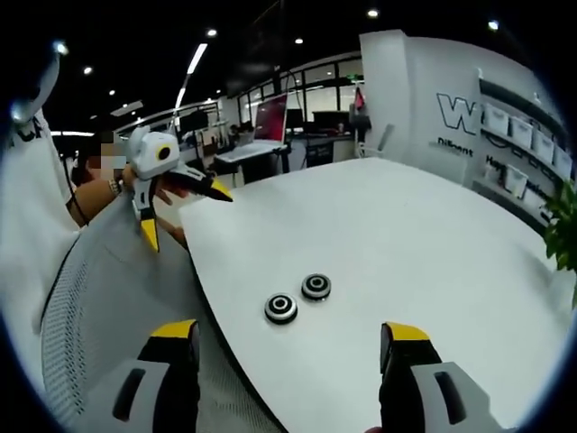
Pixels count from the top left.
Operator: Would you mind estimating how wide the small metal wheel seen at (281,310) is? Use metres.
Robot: 0.043
